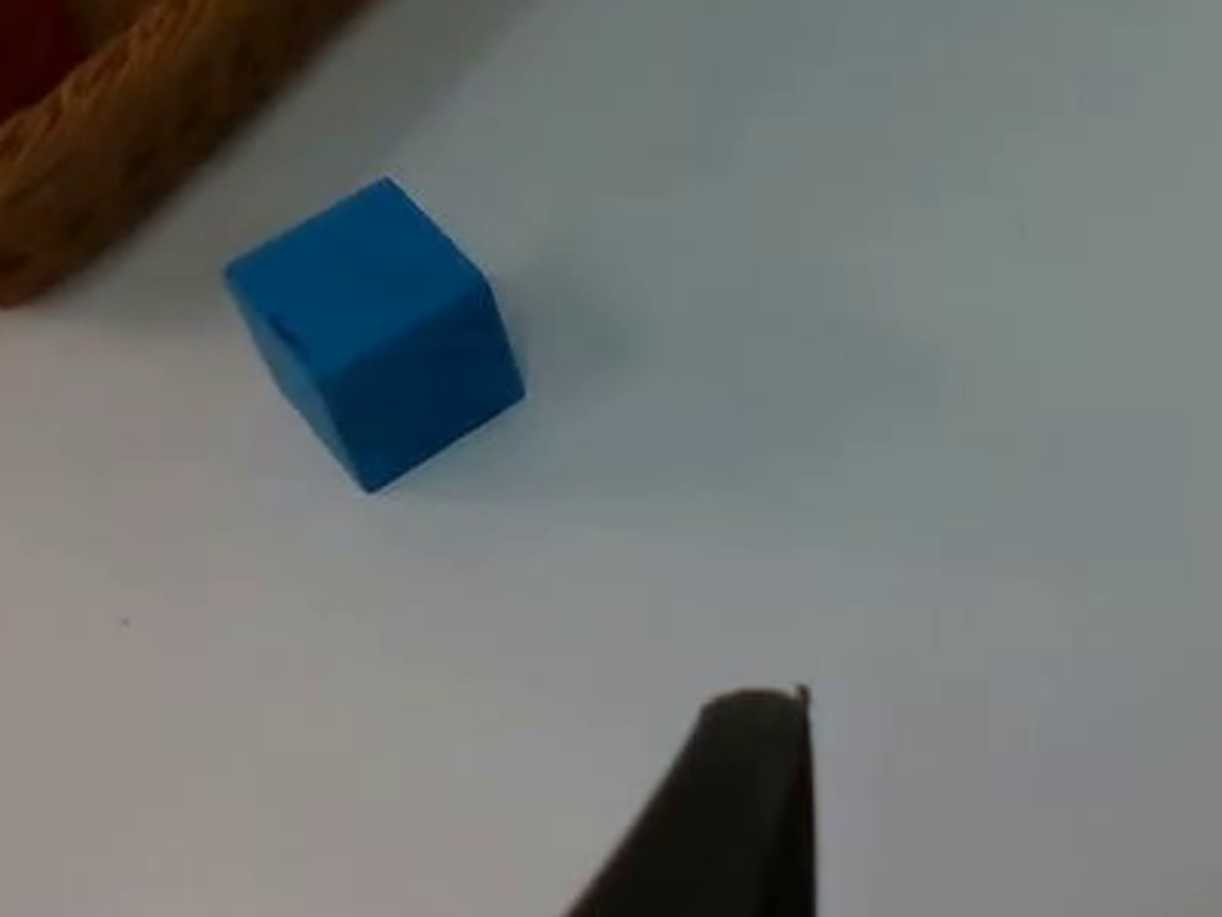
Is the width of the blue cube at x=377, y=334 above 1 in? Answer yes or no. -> Yes
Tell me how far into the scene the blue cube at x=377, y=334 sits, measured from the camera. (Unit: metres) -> It's about 0.452 m away.
